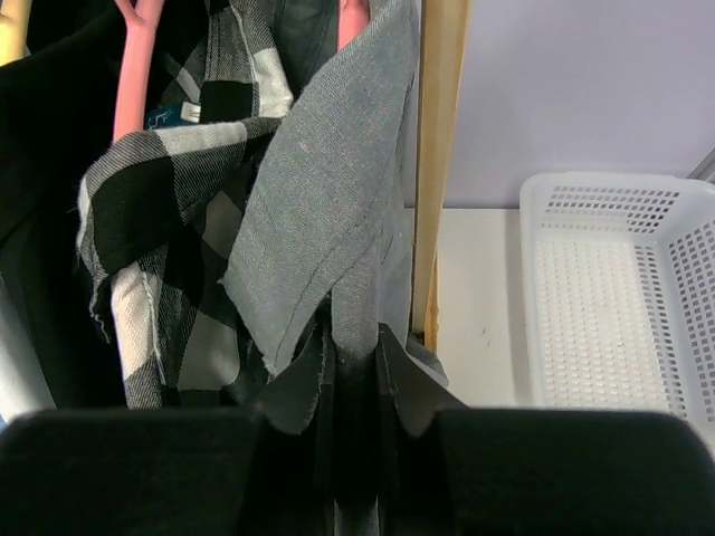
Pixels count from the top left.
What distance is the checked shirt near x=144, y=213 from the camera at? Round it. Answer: 16 cm
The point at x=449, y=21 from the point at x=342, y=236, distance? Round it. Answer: 9 cm
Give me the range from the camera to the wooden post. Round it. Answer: 23 cm
